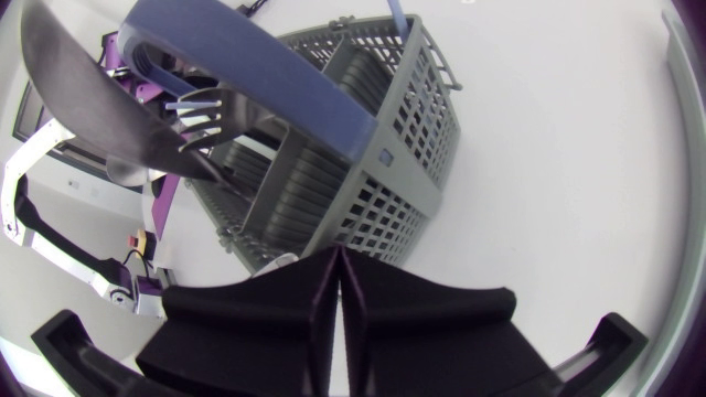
* **nearest to cam (pixel 140,190|pixel 549,243):** pixel 549,243
* **foreground pick, pixel 418,56 vs pixel 385,13:** pixel 418,56
* **pixel 543,274 depth estimate:** 0.12 metres
* **depth at pixel 513,25:** 0.18 metres
* **pixel 403,265 camera distance:** 0.19 metres
